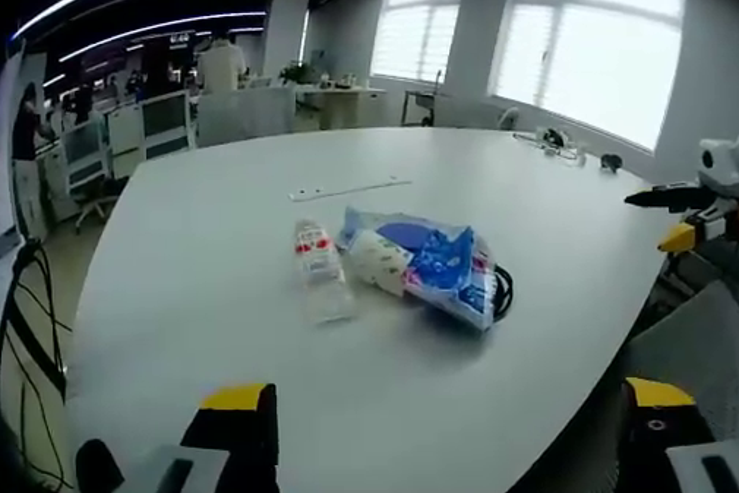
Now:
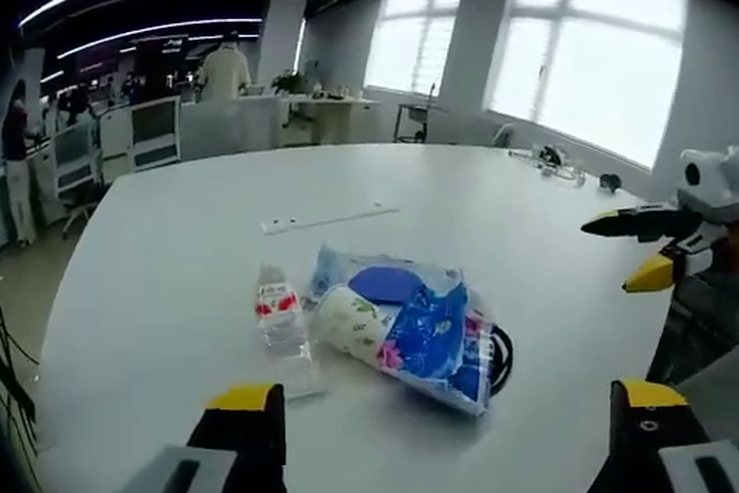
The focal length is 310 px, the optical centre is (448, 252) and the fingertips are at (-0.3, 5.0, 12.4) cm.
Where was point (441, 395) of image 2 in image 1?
[451, 306]
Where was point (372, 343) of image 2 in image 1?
[396, 270]
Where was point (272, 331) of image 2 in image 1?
[312, 263]
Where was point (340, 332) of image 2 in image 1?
[369, 265]
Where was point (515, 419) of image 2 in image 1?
[517, 341]
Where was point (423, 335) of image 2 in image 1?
[437, 267]
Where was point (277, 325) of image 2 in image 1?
[316, 258]
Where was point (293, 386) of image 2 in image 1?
[327, 310]
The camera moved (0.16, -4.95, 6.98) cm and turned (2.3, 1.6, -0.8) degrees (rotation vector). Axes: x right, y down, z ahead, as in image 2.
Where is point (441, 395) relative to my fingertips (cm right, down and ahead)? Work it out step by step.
Match in image 1: (451, 306)
Lens distortion: too large to triangulate
Depth ≈ 23.7 cm
Right of the camera ≈ -0.6 cm
Down from the camera ≈ 11.8 cm
From the fingertips = (right, down, depth) - fingertips = (-0.6, 11.8, 23.7) - (-0.3, 5.0, 12.4) = (-0.3, 6.8, 11.3) cm
Between the fingers? no
